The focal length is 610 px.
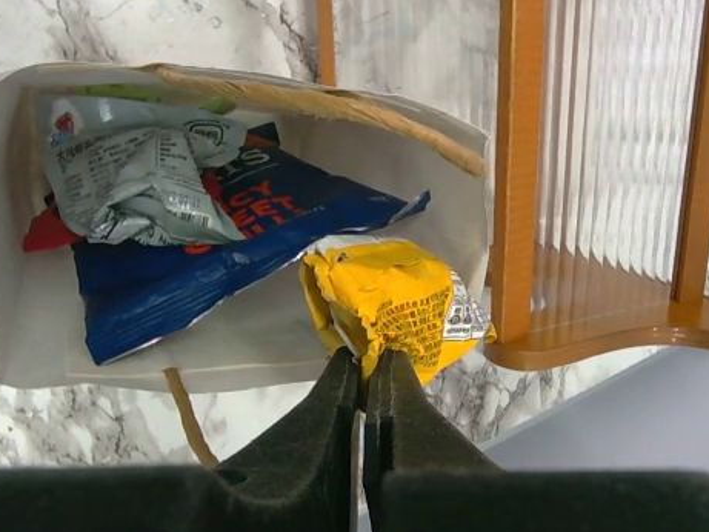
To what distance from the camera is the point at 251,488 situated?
0.226 feet

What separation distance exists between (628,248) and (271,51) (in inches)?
13.80

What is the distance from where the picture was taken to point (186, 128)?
0.264 meters

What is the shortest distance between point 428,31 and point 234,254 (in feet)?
0.846

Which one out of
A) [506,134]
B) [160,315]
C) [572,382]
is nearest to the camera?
[160,315]

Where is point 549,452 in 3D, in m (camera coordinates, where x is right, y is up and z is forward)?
(0.180, -0.172, 0.542)

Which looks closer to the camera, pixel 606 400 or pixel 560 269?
pixel 560 269

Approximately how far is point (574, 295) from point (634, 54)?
0.248 metres

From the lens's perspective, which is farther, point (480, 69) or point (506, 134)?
point (480, 69)

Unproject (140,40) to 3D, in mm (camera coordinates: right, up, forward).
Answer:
(-117, 124, 345)

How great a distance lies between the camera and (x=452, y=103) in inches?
16.69

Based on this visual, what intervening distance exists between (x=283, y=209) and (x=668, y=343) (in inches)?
8.26

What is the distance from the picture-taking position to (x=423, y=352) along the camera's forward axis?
0.149 metres

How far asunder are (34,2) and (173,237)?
0.180m

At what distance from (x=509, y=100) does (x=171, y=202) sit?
14.8 centimetres

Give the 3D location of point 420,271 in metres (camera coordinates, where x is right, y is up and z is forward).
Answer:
(0.017, -0.001, 0.152)

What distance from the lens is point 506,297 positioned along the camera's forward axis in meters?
0.287

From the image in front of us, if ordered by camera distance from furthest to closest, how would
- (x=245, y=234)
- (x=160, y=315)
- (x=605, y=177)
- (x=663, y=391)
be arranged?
(x=663, y=391)
(x=605, y=177)
(x=245, y=234)
(x=160, y=315)

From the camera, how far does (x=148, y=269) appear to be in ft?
0.740

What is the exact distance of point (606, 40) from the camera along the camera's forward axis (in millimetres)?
465

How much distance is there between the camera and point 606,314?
0.324 meters

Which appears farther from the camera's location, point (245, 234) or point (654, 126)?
point (654, 126)

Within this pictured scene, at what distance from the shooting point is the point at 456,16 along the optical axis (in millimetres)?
408
